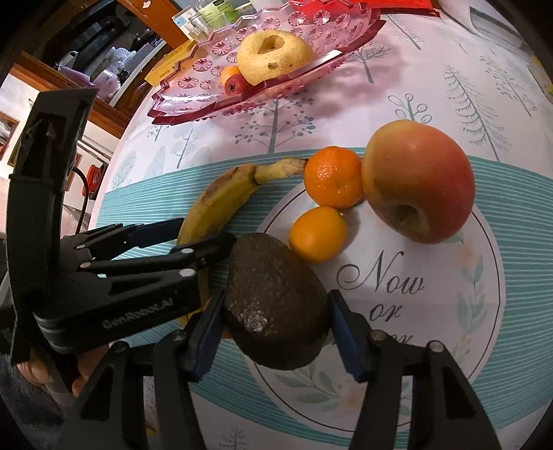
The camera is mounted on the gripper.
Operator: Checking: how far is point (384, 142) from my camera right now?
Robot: About 83 millimetres
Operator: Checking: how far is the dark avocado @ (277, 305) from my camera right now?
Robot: About 93 millimetres
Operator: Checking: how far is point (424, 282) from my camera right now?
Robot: About 108 millimetres
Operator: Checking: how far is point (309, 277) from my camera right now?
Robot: About 106 millimetres
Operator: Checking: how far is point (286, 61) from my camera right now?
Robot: About 127 millimetres
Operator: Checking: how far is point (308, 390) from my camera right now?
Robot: About 118 millimetres
